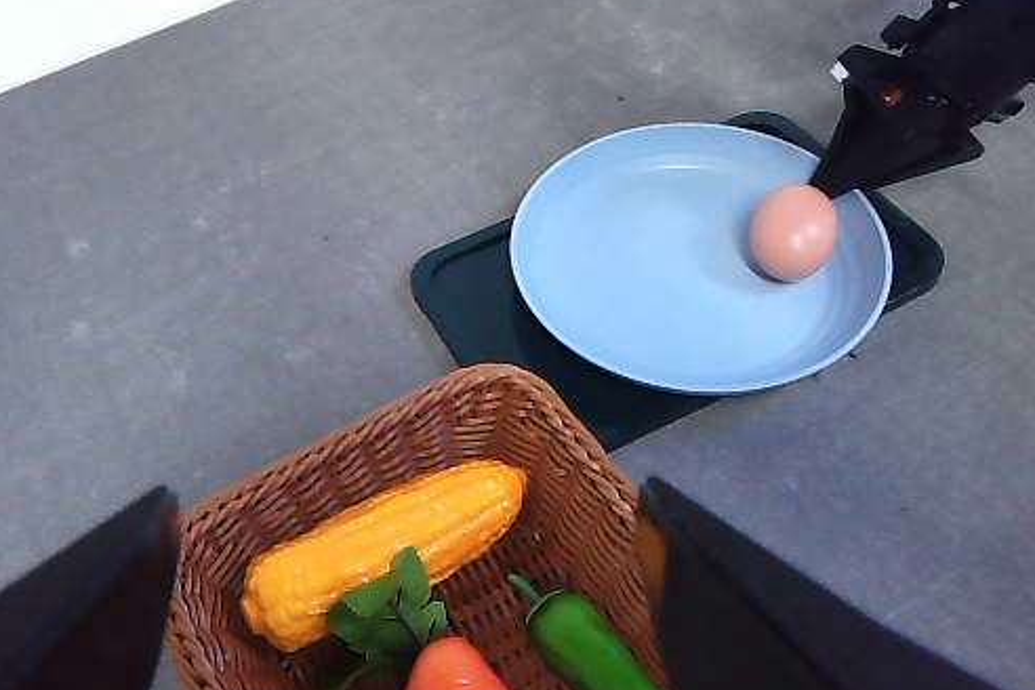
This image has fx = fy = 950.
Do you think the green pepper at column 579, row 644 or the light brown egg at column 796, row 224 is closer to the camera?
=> The green pepper
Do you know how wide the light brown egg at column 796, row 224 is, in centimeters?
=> 4.7 centimeters
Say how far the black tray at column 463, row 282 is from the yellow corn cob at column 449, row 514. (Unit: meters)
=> 0.187 meters
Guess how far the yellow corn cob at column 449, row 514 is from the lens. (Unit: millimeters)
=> 426 millimeters
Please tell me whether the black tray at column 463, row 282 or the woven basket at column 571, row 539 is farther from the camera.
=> The black tray
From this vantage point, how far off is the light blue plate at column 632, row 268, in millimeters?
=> 573 millimeters
